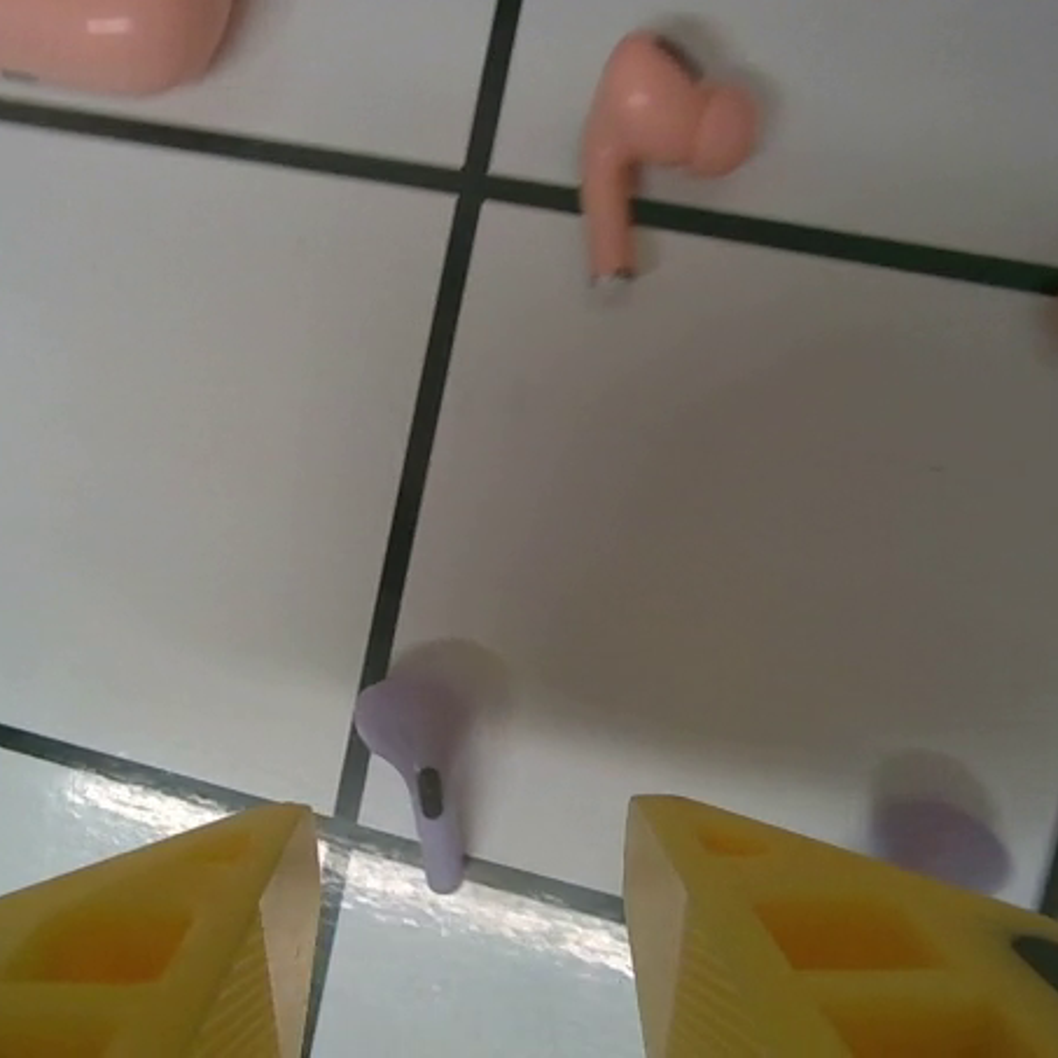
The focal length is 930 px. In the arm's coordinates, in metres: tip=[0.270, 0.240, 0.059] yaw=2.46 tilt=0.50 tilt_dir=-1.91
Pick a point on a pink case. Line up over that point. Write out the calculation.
Pink case: at (80, 12)
Spot straight below the gripper: (523, 739)
Error right in the picture ≈ -0.056 m
Error up in the picture ≈ 0.103 m
Picture right, in the arm's axes = (cos(yaw), sin(yaw)) = (cos(2.46), sin(2.46)) = (-0.777, 0.630)
Picture up, in the arm's axes = (-sin(yaw), cos(yaw)) = (-0.630, -0.777)
Move = error right · picture right + error up · picture up = -0.056 · (-0.777, 0.630) + 0.103 · (-0.630, -0.777) = (-0.021, -0.115) m
New position = tip + move = (0.270, 0.240) + (-0.021, -0.115) = (0.249, 0.125) m
Distance to move = √((-0.021)² + (-0.115)²) = 0.117 m
Already lined up (within 0.02 m)? 0.117 ≥ 0.02, so no
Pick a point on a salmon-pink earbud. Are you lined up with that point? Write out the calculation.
Salmon-pink earbud: at (655, 110)
Spot straight below the gripper: (523, 739)
Error right in the picture ≈ 0.020 m
Error up in the picture ≈ 0.085 m
Picture right, in the arm's axes = (cos(yaw), sin(yaw)) = (cos(2.46), sin(2.46)) = (-0.777, 0.630)
Picture up, in the arm's axes = (-sin(yaw), cos(yaw)) = (-0.630, -0.777)
Move = error right · picture right + error up · picture up = 0.020 · (-0.777, 0.630) + 0.085 · (-0.630, -0.777) = (-0.069, -0.053) m
New position = tip + move = (0.270, 0.240) + (-0.069, -0.053) = (0.201, 0.187) m
Distance to move = √((-0.069)² + (-0.053)²) = 0.087 m
Lined up (within 0.02 m)? 0.087 ≥ 0.02, so no
